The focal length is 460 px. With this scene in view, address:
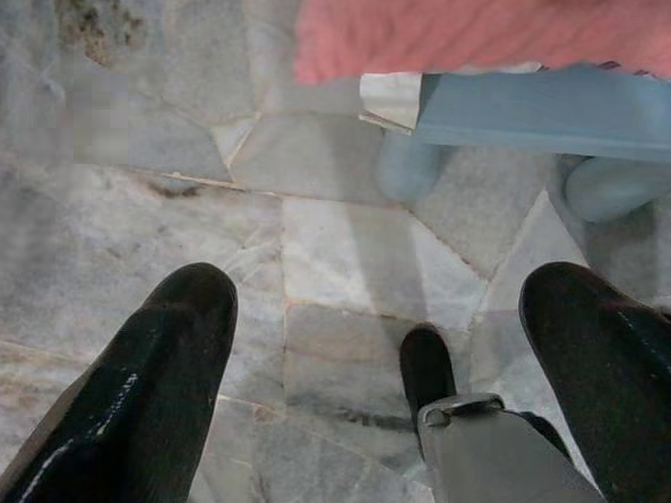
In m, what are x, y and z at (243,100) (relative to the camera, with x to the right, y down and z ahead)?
(-0.138, -0.230, 0.710)

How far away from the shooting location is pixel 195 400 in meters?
0.08

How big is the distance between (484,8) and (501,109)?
8.4 cm

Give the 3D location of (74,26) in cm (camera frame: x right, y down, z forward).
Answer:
(-42.2, -36.4, 76.1)

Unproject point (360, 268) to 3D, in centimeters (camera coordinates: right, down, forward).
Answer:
(3.7, 2.5, 67.3)

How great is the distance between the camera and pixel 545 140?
35.8cm

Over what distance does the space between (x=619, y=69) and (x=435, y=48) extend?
146 millimetres

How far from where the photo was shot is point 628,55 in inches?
11.57

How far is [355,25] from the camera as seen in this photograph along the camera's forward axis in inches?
12.57

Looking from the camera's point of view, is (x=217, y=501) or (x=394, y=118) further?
(x=217, y=501)

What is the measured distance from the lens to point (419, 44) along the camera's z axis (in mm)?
317

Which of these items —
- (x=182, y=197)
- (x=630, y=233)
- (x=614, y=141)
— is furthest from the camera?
(x=182, y=197)

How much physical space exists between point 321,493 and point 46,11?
34.44 inches

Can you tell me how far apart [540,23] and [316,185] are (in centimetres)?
42.5

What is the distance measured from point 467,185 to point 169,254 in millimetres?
460

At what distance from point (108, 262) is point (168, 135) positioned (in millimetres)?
222

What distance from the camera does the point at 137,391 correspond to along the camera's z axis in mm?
61

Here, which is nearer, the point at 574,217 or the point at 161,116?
the point at 574,217

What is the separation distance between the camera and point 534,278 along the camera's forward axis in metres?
0.10

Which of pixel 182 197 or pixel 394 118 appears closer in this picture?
pixel 394 118

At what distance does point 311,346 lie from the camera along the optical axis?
68.0 centimetres

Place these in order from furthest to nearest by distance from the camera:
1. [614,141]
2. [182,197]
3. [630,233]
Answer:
[182,197] > [630,233] > [614,141]

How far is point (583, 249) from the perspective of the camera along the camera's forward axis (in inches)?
24.71
